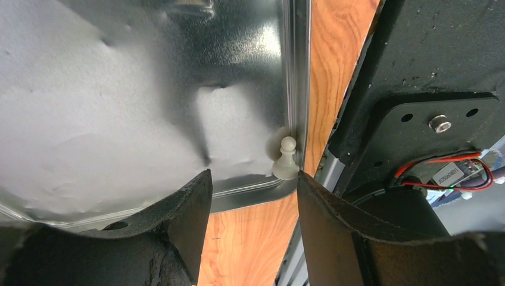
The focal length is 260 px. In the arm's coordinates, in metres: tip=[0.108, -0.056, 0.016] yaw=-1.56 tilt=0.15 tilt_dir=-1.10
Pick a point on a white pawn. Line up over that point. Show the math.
White pawn: pixel (284, 168)
Where the gripper would land: (252, 160)
Offset right in the image ≈ 0.018 m
Offset up in the image ≈ 0.001 m
Image right, in the arm's axes = (cos(yaw), sin(yaw)) = (cos(-1.56), sin(-1.56)) = (0.011, -1.000)
Image up, in the arm's axes = (-sin(yaw), cos(yaw)) = (1.000, 0.011)
Move = offset right * image right + offset up * image up = 0.018 * (0.011, -1.000) + 0.001 * (1.000, 0.011) = (0.001, -0.018) m
New position = tip + move = (0.108, -0.056) + (0.001, -0.018) = (0.109, -0.074) m
Distance to move = sqrt(0.001^2 + (-0.018)^2) = 0.018 m
Already lined up (within 0.02 m)? 0.018 < 0.02, so yes
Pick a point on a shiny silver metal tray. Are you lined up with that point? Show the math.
Shiny silver metal tray: pixel (153, 86)
Where the gripper would land: (252, 160)
Offset right in the image ≈ -0.042 m
Offset up in the image ≈ 0.058 m
Image right, in the arm's axes = (cos(yaw), sin(yaw)) = (cos(-1.56), sin(-1.56)) = (0.011, -1.000)
Image up, in the arm's axes = (-sin(yaw), cos(yaw)) = (1.000, 0.011)
Move = offset right * image right + offset up * image up = -0.042 * (0.011, -1.000) + 0.058 * (1.000, 0.011) = (0.058, 0.043) m
New position = tip + move = (0.108, -0.056) + (0.058, 0.043) = (0.166, -0.013) m
Distance to move = sqrt(0.058^2 + 0.043^2) = 0.072 m
Lined up (within 0.02 m)? 0.072 >= 0.02, so no
